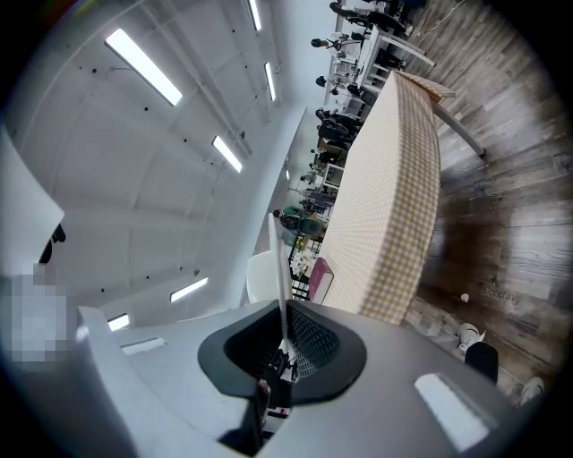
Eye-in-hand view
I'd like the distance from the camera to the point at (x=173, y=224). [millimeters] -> Its depth is about 2410 mm.
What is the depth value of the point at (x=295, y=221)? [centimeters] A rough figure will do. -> The point at (x=295, y=221) sits about 242 cm away.
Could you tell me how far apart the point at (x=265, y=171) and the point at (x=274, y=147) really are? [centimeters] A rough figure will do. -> It's about 88 cm.
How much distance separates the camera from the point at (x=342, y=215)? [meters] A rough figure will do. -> Its depth is about 0.76 m.
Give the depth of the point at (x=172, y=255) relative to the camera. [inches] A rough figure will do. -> 101 in from the camera.
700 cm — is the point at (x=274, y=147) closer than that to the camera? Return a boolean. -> true
